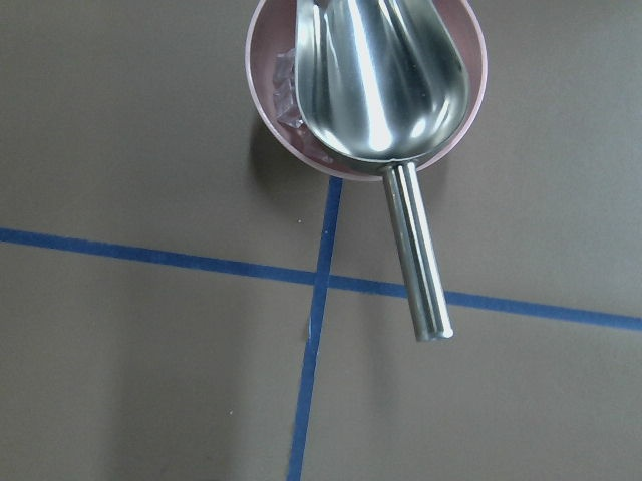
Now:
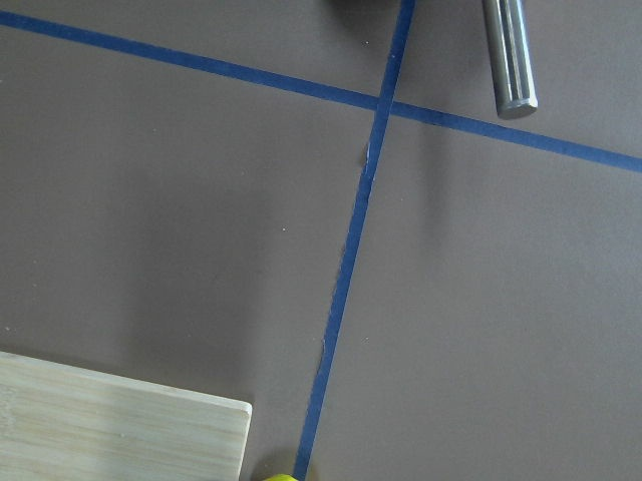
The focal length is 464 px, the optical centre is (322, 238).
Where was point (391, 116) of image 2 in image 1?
[329, 289]
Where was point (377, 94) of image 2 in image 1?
[314, 269]
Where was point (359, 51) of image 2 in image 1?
[293, 229]
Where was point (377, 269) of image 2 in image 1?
[329, 444]
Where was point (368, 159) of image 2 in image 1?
[310, 334]
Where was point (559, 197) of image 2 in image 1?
[501, 354]
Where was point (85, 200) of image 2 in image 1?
[26, 402]
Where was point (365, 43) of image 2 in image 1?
[298, 221]
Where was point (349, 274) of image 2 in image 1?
[301, 452]
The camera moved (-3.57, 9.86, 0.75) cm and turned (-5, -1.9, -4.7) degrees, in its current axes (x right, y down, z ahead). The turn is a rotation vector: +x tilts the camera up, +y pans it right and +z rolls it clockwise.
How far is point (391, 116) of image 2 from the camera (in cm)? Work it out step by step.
Same point in image 1: (329, 289)
Lens distortion: small
With the camera's turn undone = (329, 289) rotated by (5, 1.9, 4.7) degrees = (342, 249)
Parallax in y = 249 − 116 = 133 px
Pixels from centre = 249 − 238 = 11 px
Depth = (focal length × move down − pixels from centre × move ahead) / parallax = (464 × 9.86 − 11 × 0.75) / 133 = (4575.04 − 8.25) / 133 = 4566.79 / 133 = 34.3 cm
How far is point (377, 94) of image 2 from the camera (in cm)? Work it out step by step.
Same point in image 1: (314, 269)
Lens distortion: small
With the camera's turn undone = (314, 269) rotated by (5, 1.9, 4.7) degrees = (329, 228)
Parallax in y = 228 − 94 = 134 px
Pixels from centre = 228 − 238 = -10 px
Depth = (focal length × move down − pixels from centre × move ahead) / parallax = (464 × 9.86 − (-10) × 0.75) / 134 = (4575.04 − (-7.5)) / 134 = 4582.54 / 134 = 34.2 cm
